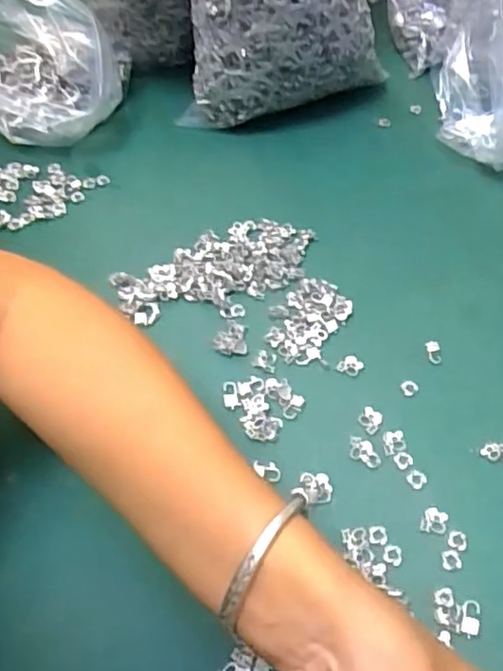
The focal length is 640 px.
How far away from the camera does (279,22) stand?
460 mm

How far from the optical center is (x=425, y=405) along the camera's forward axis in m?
0.395

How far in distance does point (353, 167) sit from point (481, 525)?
1.026 ft

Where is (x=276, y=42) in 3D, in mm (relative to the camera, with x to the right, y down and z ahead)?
(19, -228, 474)

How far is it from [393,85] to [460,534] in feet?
1.398

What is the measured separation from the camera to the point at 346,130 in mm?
559

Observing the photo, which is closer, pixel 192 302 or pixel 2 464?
pixel 2 464

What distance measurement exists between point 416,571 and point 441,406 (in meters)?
0.099

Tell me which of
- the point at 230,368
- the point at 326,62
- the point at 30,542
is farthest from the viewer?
the point at 326,62

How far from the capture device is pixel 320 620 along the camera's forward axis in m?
0.248

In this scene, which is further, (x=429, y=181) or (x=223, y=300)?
(x=429, y=181)

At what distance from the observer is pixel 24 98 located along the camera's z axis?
532 mm

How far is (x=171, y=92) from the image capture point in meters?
0.589

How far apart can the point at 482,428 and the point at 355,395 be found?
0.262 ft

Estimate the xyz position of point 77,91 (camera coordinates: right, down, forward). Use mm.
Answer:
(-147, -208, 542)

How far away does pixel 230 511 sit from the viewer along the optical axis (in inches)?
10.65

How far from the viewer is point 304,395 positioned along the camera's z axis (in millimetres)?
404

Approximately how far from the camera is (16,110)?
52.1 cm

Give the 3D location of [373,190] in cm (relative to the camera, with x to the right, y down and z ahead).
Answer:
(10.4, -12.2, 52.0)

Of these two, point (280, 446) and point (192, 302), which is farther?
point (192, 302)

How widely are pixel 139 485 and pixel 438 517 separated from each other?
17.1 cm

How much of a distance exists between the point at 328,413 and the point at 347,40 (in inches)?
12.08

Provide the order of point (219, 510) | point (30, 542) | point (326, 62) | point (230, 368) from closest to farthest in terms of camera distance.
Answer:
1. point (219, 510)
2. point (30, 542)
3. point (230, 368)
4. point (326, 62)
